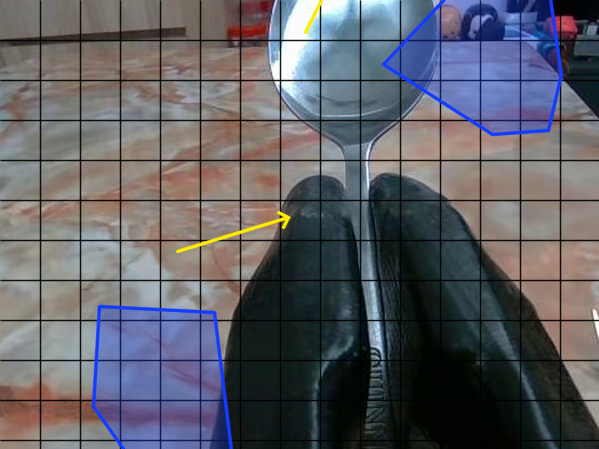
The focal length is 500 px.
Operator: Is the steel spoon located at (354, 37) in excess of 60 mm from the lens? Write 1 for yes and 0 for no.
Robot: 1
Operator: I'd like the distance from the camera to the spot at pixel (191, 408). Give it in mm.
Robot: 207
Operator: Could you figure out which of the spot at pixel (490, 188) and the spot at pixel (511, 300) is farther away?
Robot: spot at pixel (490, 188)
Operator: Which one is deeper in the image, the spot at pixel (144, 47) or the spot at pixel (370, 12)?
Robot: spot at pixel (144, 47)
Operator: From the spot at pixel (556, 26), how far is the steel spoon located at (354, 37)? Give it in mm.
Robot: 1442
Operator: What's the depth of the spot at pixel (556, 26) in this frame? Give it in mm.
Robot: 1304
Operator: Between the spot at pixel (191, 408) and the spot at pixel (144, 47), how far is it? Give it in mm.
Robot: 1216
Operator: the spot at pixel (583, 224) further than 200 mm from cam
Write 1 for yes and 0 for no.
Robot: 1
